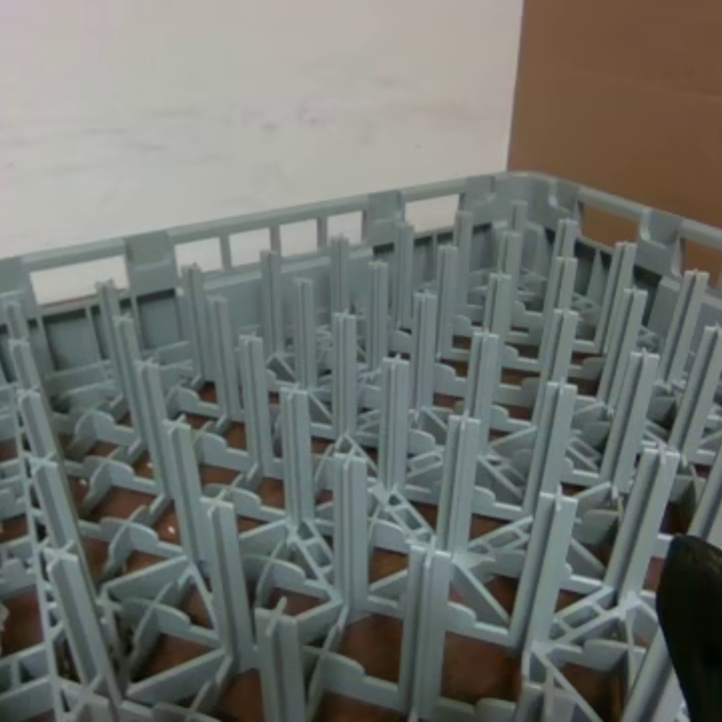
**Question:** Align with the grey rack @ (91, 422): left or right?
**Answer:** Should be left.

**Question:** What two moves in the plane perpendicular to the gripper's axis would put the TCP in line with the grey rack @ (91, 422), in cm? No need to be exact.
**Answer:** Move 14 cm left and 12 cm down.

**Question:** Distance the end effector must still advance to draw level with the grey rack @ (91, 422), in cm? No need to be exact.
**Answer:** I'd say 26 cm.

